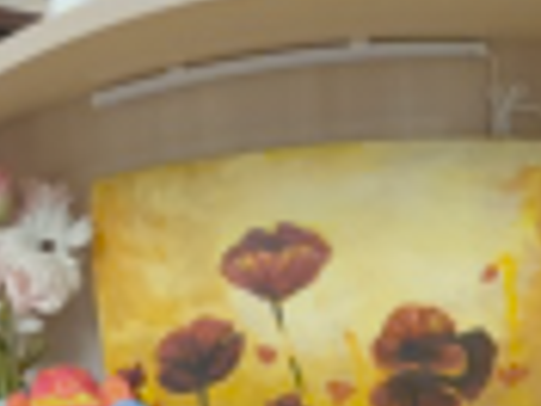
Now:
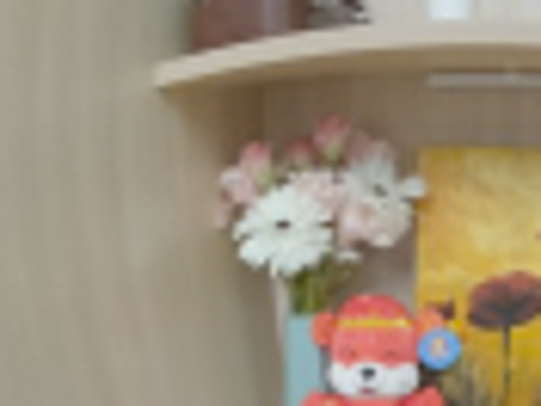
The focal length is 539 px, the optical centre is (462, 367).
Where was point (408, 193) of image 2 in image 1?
[72, 243]
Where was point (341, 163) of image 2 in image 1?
[11, 221]
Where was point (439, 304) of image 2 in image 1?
[125, 370]
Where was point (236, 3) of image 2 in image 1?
out of view
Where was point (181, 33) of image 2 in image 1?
out of view
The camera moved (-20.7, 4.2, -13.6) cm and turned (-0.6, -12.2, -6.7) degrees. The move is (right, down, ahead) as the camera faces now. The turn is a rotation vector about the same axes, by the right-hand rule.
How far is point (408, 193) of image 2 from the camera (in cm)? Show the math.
Same point in image 1: (72, 243)
Lens distortion: too large to triangulate
Depth ≈ 62.5 cm
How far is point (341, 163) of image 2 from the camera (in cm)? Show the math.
Same point in image 1: (11, 221)
Lens distortion: too large to triangulate
Depth ≈ 61.4 cm
